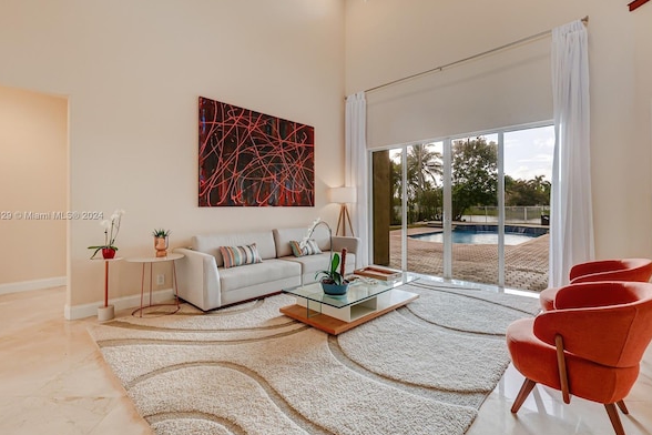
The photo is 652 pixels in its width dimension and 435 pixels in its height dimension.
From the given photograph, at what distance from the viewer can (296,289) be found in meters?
3.35

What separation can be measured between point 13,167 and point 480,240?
690 cm

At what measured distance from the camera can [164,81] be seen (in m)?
3.94

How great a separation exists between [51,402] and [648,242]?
564cm

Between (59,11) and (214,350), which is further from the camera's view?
(59,11)

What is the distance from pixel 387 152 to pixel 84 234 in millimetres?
5010

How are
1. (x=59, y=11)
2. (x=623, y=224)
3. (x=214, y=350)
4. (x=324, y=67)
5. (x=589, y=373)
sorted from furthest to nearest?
1. (x=324, y=67)
2. (x=623, y=224)
3. (x=59, y=11)
4. (x=214, y=350)
5. (x=589, y=373)

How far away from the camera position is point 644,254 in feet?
11.9

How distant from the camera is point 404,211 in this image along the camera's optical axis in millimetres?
5829

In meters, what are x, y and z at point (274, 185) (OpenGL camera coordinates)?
(-0.88, 0.53, -5.21)

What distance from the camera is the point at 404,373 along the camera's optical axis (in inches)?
88.9

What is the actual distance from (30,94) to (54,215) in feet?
5.75

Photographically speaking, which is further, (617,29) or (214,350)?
(617,29)

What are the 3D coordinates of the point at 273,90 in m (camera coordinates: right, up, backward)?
(-0.90, 2.14, -5.21)

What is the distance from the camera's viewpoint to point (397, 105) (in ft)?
19.0

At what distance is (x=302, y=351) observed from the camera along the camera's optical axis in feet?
8.44

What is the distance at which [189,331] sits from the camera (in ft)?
9.74

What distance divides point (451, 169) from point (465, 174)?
24 cm

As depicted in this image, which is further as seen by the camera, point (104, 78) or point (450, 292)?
point (450, 292)

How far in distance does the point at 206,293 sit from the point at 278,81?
3733mm

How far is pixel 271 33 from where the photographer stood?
517 cm

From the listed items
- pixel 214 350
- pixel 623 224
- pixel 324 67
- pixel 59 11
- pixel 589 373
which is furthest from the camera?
pixel 324 67

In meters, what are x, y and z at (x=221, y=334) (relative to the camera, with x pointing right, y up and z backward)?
(-0.99, -1.10, -2.90)
